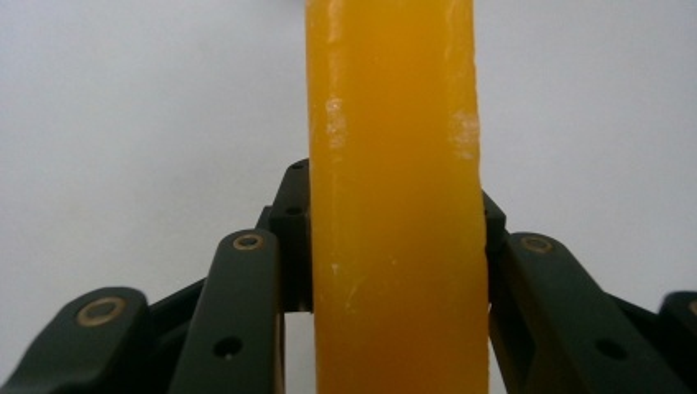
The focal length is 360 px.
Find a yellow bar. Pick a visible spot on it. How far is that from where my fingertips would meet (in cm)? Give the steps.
Where the fingertips would meet: pixel (364, 181), depth ≈ 10.8 cm
Yellow bar: pixel (400, 263), depth ≈ 7.2 cm
Forward = object depth - fingertip depth = 7.2 - 10.8 = -3.6 cm
Right of the fingertips ≈ 0.6 cm
Down from the fingertips ≈ 1.8 cm
Total distance = sqrt(forward^2 + right^2 + down^2) = sqrt((-3.6)^2 + 0.6^2 + 1.8^2) = 4.1 cm
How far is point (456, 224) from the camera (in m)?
0.073
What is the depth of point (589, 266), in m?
0.180
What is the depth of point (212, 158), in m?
0.187
